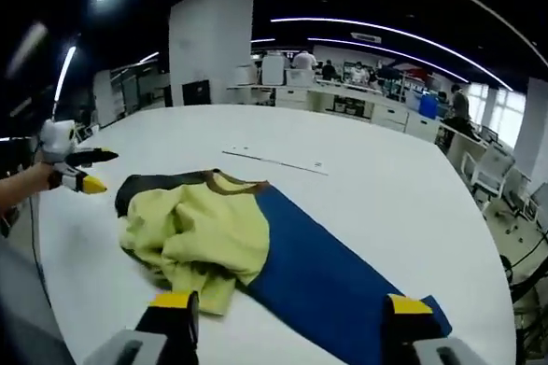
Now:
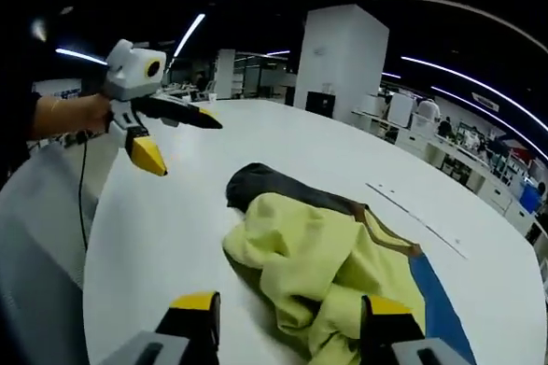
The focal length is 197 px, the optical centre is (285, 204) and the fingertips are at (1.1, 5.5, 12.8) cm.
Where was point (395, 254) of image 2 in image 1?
[241, 196]
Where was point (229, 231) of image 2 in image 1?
[121, 234]
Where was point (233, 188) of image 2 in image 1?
[117, 202]
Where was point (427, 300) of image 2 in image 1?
[271, 220]
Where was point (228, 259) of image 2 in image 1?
[125, 252]
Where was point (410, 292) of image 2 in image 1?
[255, 220]
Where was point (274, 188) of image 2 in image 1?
[139, 189]
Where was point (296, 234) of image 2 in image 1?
[153, 215]
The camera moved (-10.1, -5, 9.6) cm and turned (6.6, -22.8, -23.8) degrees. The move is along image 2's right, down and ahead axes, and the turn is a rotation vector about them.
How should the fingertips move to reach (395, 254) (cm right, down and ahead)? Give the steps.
Same point in image 1: (241, 196)
Lens distortion: too large to triangulate
Depth: about 25.1 cm
Right of the camera: about 16.1 cm
Down from the camera: about 7.4 cm
Offset = (right, down, depth) - fingertips = (16.1, 7.4, 25.1) - (1.1, 5.5, 12.8) = (15.0, 1.9, 12.3) cm
Would the fingertips close on that exact spot? no
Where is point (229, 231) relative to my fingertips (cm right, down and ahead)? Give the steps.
Same point in image 1: (121, 234)
Lens distortion: too large to triangulate
Depth: about 25.8 cm
Right of the camera: about -7.7 cm
Down from the camera: about 3.8 cm
Offset = (right, down, depth) - fingertips = (-7.7, 3.8, 25.8) - (1.1, 5.5, 12.8) = (-8.8, -1.7, 13.0) cm
Would the fingertips close on that exact spot? no
